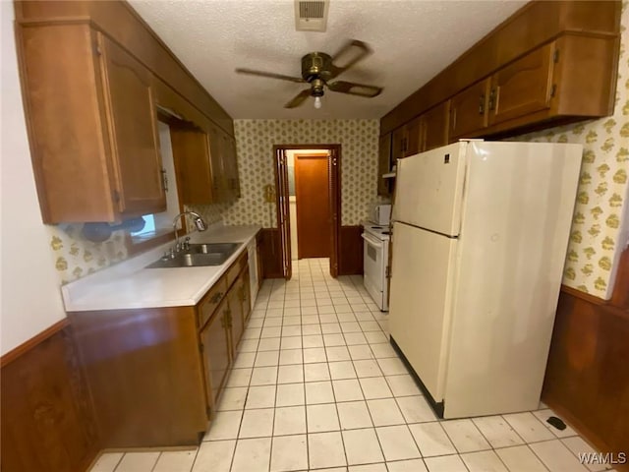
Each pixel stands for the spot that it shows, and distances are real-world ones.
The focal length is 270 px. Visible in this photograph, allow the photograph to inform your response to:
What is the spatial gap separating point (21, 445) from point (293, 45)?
2380 millimetres

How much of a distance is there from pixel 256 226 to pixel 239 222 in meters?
0.29

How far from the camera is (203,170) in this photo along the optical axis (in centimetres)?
261

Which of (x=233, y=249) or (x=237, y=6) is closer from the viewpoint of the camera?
(x=237, y=6)

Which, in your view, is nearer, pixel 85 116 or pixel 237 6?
pixel 85 116

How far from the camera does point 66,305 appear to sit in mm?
1312

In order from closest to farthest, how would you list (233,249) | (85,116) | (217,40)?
1. (85,116)
2. (217,40)
3. (233,249)

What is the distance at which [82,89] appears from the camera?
1.13 m

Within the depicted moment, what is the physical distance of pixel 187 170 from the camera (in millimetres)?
2604

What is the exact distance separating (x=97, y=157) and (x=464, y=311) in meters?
1.97

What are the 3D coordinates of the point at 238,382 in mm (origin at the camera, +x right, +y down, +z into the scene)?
(-570, 1093, 2045)

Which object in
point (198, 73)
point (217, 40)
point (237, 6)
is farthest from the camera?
point (198, 73)

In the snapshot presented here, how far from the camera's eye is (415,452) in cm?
148

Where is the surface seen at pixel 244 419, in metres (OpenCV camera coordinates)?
(-0.44, 1.15, 1.71)

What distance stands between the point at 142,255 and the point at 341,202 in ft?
8.91

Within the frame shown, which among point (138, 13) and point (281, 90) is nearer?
point (138, 13)

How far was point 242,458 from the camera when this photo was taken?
4.81 feet

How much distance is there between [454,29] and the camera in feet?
5.26

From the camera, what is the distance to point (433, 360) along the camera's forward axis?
1.68 m

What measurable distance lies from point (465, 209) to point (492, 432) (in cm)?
132

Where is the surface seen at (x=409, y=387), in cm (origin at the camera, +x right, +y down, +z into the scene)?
(68, 108, 195)

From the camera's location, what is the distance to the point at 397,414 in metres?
1.72

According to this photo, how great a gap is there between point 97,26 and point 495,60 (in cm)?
208
